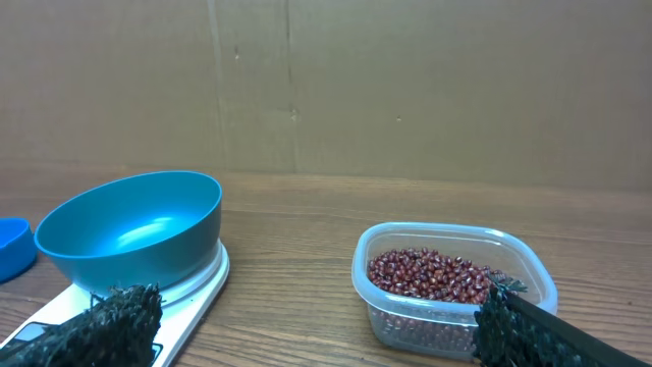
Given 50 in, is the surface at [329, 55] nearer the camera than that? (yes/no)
Yes.

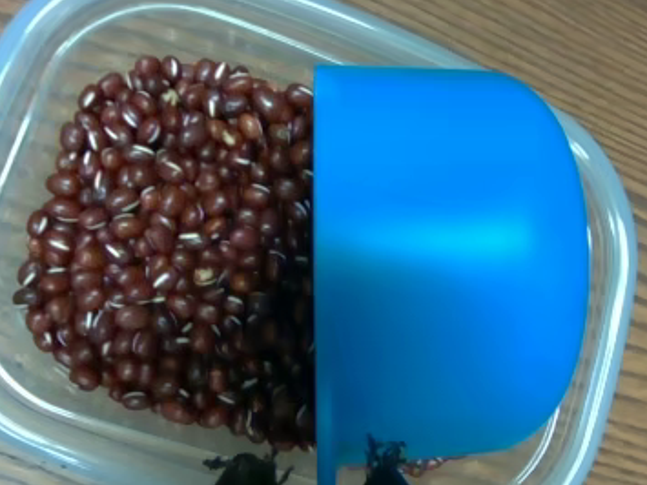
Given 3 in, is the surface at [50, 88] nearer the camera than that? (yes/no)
No.

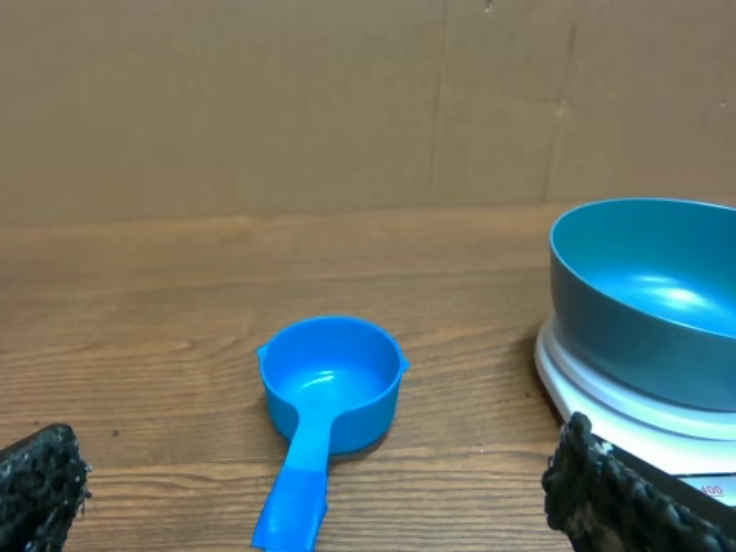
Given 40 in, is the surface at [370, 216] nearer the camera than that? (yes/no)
Yes.

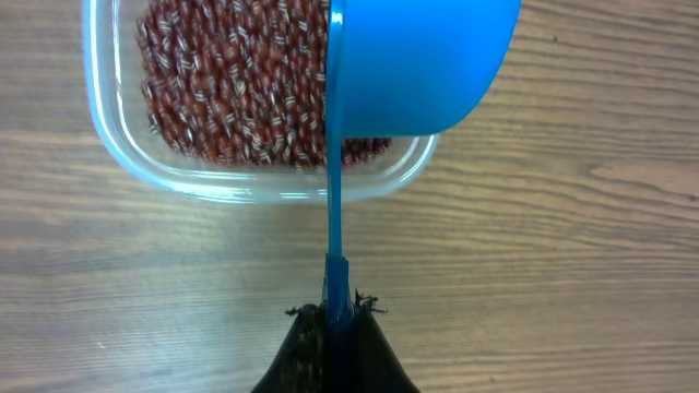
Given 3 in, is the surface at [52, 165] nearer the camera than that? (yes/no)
No.

